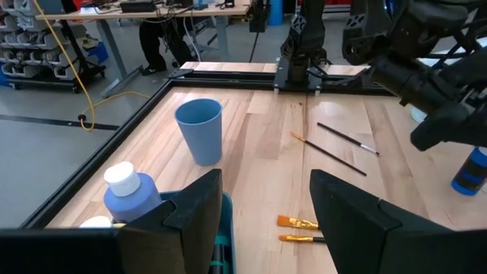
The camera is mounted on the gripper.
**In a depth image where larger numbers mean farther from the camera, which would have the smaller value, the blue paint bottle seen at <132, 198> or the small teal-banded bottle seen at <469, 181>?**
the blue paint bottle

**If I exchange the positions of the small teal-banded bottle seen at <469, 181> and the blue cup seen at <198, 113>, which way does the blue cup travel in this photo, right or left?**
right

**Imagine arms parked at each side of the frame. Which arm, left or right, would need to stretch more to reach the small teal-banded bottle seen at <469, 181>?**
left

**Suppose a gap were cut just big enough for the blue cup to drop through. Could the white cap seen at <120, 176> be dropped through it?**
yes

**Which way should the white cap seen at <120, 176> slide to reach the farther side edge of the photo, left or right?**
right

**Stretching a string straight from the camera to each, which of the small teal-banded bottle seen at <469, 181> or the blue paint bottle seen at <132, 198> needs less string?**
the blue paint bottle

